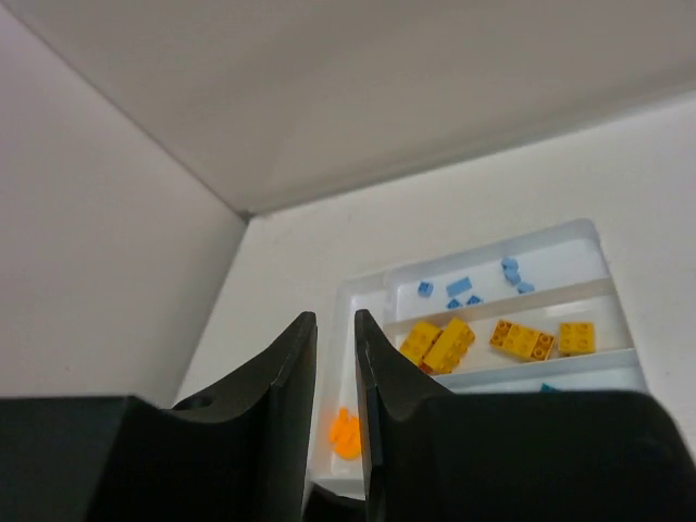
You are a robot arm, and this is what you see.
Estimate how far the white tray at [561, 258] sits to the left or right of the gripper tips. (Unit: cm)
25.2 cm right

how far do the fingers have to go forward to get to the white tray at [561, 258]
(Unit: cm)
24.2 cm

